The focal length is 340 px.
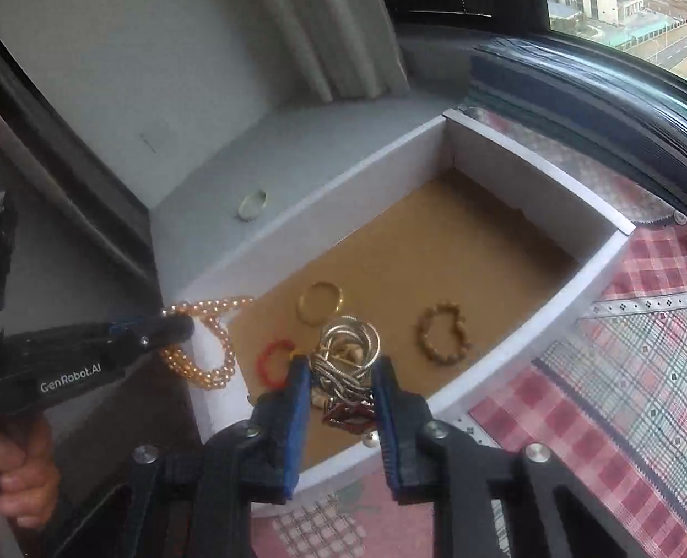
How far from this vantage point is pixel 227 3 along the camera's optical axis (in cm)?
64.4

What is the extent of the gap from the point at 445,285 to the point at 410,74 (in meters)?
0.60

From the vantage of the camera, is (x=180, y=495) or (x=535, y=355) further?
(x=535, y=355)

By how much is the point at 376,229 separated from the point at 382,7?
18.34 inches

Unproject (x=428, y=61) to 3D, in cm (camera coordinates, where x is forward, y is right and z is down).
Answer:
(63.1, 19.4, -48.7)

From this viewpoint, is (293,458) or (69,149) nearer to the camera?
(293,458)

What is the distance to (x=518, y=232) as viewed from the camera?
1.297ft

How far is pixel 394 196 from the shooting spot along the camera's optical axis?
0.49 meters

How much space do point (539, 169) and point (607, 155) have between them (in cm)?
21.7

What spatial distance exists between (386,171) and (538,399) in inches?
13.46

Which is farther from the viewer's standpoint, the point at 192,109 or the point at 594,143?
the point at 192,109

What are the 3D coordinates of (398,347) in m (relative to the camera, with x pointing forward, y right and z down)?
(0.378, 0.063, 0.079)

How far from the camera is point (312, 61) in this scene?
702 mm

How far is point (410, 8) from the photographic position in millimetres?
683

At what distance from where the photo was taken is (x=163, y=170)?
33.62 inches

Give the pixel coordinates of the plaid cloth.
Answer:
[677,362]

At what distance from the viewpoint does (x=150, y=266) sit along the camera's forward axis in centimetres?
82.9

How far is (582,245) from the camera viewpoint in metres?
0.32
